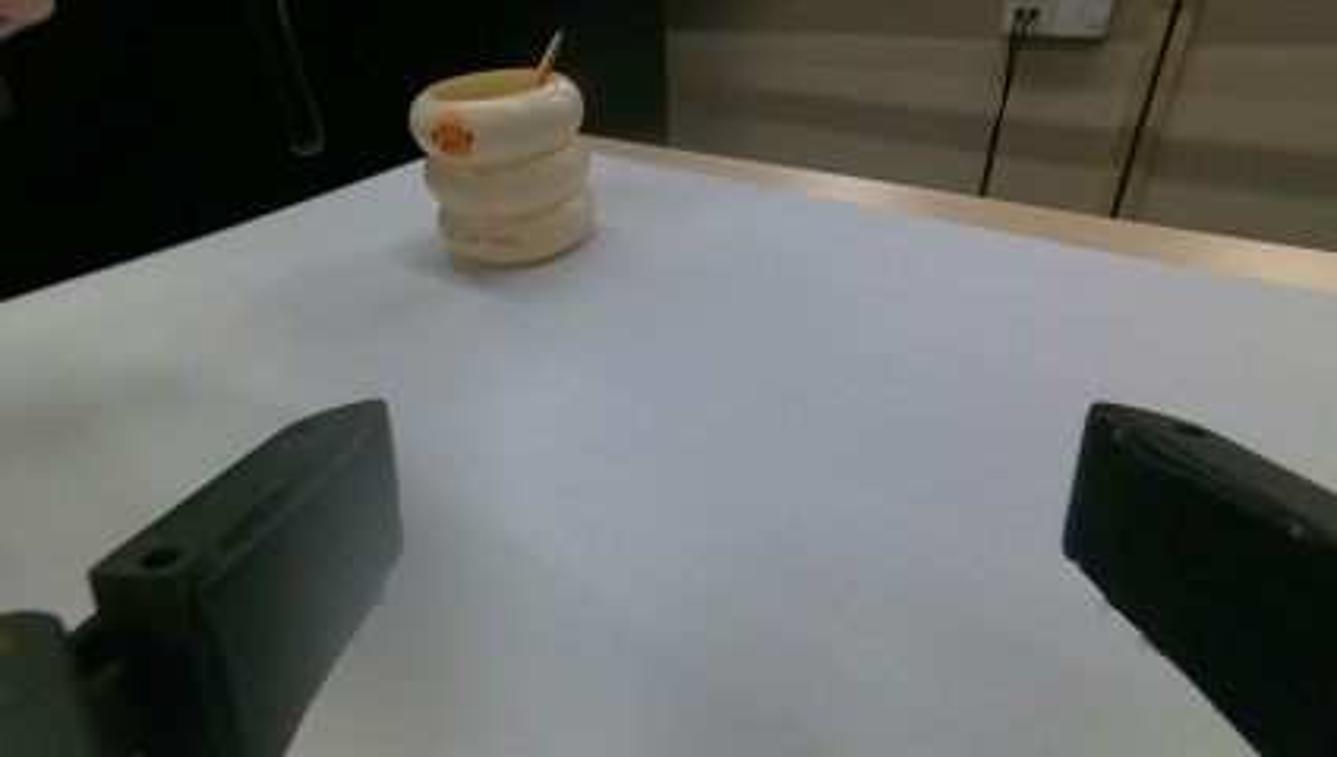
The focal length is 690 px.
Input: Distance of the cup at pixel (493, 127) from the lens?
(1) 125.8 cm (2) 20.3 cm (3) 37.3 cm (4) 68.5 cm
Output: 3
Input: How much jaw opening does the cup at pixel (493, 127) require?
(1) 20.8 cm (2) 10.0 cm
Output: 2
